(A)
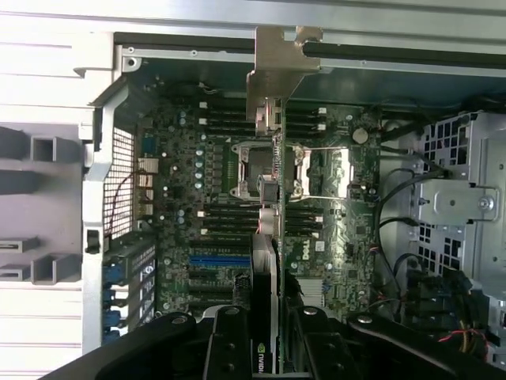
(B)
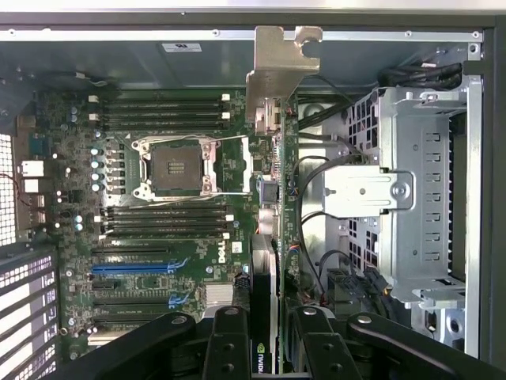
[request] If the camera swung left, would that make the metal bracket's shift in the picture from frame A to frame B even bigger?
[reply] no
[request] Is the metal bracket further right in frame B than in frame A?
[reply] no
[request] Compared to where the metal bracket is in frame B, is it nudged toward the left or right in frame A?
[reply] right
